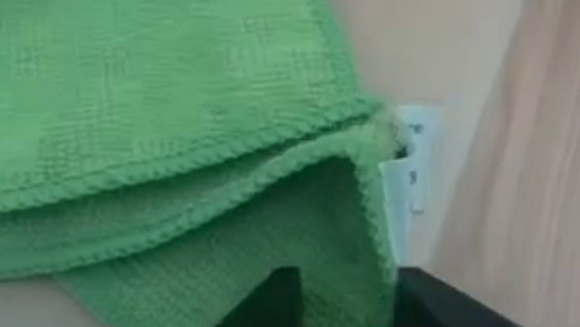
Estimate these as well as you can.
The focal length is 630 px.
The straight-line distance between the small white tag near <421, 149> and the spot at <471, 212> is 1.6 centimeters.
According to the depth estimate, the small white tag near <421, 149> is 12.5 centimeters from the camera.
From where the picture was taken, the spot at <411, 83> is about 13.4 centimeters away.
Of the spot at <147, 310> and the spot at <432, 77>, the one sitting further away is the spot at <432, 77>.
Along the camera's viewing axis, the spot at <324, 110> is 11.1 centimeters out.
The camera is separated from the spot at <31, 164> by 11.0 centimeters.
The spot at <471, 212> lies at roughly 12.0 centimeters from the camera.
